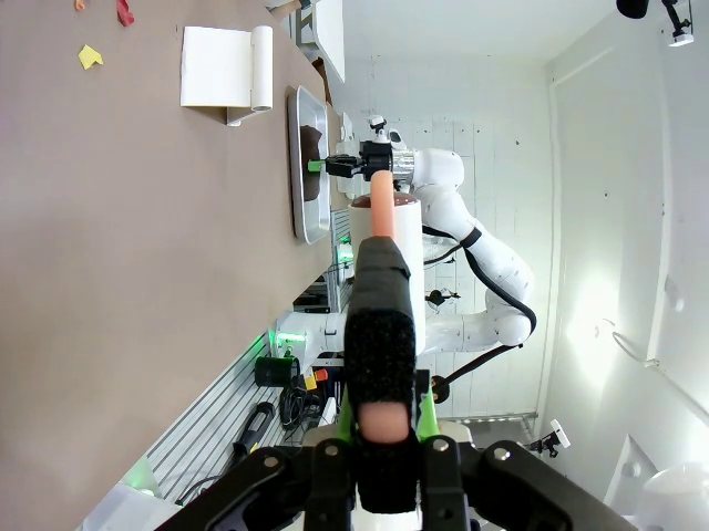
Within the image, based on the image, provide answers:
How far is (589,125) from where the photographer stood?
2.823m

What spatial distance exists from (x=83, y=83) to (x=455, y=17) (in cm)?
359.2

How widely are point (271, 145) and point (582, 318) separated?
10.774 feet

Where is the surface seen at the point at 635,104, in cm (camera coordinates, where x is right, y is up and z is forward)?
(188.4, 112.4, 207.8)

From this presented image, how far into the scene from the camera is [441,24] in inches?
122.98

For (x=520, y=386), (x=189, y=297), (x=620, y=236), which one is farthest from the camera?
(x=520, y=386)

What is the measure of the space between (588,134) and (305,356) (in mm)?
3069

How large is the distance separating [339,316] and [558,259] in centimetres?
336.9

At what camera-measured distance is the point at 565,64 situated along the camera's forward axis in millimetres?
3141

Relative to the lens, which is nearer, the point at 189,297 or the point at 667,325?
the point at 189,297

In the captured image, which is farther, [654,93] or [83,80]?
[654,93]

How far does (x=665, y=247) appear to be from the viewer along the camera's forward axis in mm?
1895

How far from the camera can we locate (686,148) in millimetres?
1595

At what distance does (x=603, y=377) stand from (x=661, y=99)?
80.96 inches

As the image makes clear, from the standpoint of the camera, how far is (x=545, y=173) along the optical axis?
3.764 metres

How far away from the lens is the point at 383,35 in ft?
11.410

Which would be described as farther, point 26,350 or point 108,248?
point 108,248

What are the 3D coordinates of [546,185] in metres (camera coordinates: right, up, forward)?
(1.978, 0.891, 3.783)

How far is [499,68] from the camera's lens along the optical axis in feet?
11.977

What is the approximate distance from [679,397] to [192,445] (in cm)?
234.1

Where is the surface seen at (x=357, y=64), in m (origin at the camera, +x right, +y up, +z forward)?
(0.021, 2.196, 3.894)

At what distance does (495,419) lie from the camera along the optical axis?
4.144 meters

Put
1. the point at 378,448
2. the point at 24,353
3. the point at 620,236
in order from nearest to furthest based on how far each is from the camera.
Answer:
the point at 378,448
the point at 24,353
the point at 620,236
